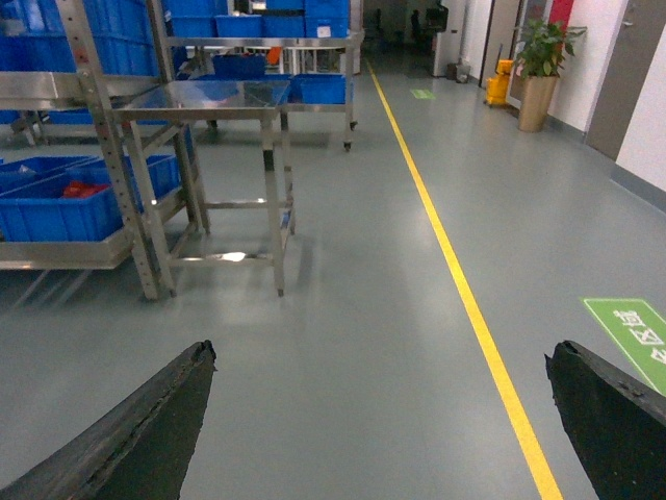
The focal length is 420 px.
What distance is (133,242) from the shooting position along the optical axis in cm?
161.3

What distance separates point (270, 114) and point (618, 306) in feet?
5.284

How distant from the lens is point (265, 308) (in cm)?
173.4

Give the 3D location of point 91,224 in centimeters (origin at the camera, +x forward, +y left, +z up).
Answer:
(146.3, 87.5, 12.2)

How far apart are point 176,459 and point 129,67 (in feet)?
6.612

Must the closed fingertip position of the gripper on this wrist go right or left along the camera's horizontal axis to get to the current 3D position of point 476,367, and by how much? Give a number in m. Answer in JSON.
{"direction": "right", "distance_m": 0.463}

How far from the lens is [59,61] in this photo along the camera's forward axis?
5.321ft

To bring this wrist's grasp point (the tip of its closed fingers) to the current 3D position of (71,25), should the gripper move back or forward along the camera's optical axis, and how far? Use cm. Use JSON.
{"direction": "forward", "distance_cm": 112.1}

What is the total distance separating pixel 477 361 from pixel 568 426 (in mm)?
1489

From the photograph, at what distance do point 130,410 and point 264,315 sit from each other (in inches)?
65.34

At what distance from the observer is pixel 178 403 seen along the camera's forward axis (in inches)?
3.20

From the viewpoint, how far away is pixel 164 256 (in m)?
1.697

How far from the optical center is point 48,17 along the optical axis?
1.552 m

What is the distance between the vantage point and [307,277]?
6.368 feet

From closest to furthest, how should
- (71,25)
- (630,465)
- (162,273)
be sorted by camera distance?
1. (630,465)
2. (71,25)
3. (162,273)

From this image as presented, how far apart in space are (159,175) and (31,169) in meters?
0.782

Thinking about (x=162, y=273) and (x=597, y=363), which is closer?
(x=597, y=363)

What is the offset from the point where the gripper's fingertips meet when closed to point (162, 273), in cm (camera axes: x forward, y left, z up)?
(163.0, 74.4, -3.6)

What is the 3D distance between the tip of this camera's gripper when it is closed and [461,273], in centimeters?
195.2

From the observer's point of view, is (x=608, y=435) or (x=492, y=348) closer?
(x=608, y=435)

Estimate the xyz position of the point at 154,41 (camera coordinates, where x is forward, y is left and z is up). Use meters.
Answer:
(1.815, 0.810, 0.953)

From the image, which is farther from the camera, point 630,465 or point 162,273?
point 162,273

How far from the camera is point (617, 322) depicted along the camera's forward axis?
1670mm

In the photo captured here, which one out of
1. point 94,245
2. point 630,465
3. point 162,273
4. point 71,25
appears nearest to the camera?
point 630,465

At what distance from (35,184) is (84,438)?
198.5 centimetres

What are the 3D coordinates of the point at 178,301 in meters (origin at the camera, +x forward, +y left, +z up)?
(1.776, 0.687, -0.180)

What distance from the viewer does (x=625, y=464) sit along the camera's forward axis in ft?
0.255
